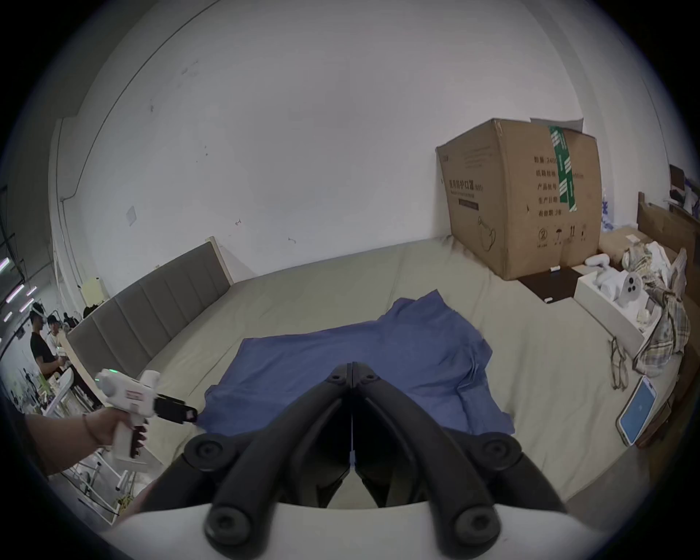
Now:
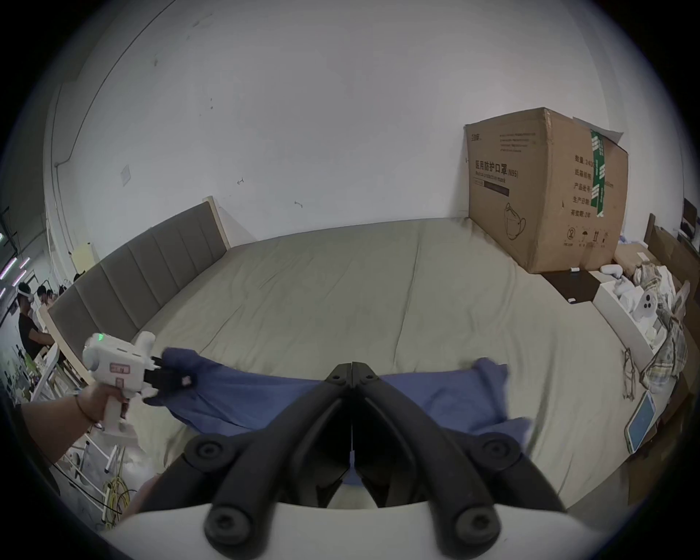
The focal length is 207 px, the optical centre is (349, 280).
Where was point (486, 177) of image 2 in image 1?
[459, 195]
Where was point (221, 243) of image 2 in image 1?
[224, 279]
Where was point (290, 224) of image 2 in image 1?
[286, 259]
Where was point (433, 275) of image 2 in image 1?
[409, 295]
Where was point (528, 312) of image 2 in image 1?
[498, 319]
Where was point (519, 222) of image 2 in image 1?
[490, 233]
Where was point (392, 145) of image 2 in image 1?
[370, 177]
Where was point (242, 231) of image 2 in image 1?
[243, 268]
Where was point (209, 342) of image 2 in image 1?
[213, 367]
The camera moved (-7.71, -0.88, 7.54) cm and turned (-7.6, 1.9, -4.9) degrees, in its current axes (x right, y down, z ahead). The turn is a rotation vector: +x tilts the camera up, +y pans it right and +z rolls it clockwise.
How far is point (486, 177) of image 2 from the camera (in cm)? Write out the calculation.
Same point in image 1: (459, 195)
Lens distortion: too large to triangulate
Depth by eye ~ 69.6 cm
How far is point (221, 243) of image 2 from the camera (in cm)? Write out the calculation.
Same point in image 1: (224, 279)
Lens distortion: too large to triangulate
Depth by eye ~ 116.8 cm
